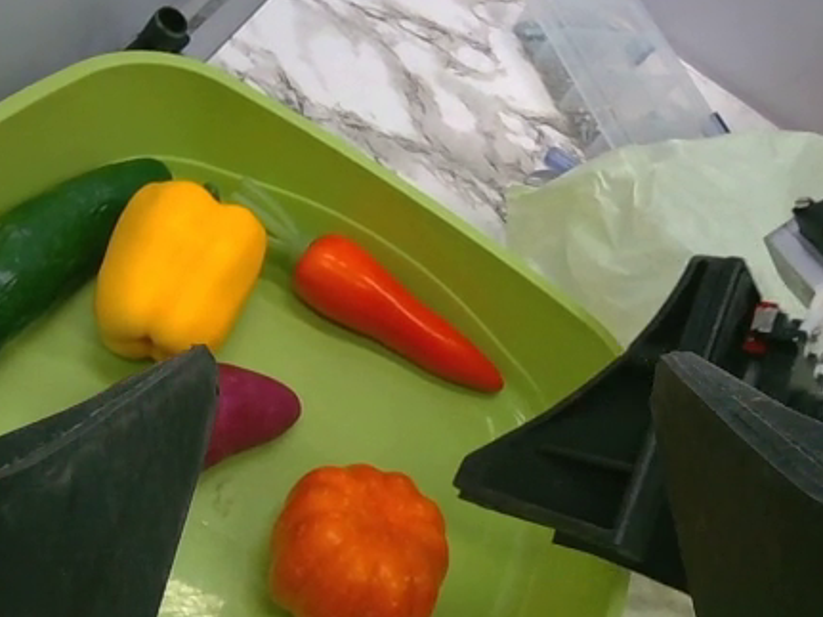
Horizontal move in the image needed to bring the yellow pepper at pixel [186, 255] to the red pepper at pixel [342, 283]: right.
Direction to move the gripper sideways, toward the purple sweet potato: left.
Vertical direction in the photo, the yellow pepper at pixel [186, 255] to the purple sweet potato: down.
